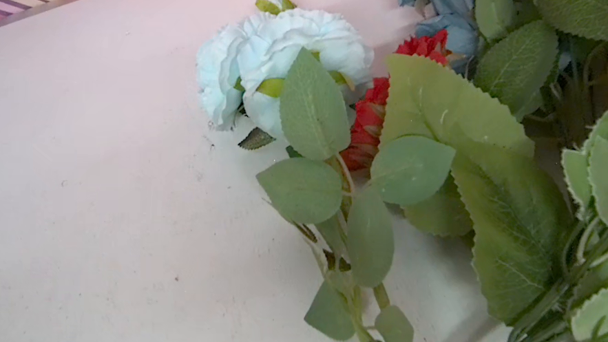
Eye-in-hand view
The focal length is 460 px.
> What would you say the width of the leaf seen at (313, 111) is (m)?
0.033 m
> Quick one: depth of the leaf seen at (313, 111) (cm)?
23.0 cm
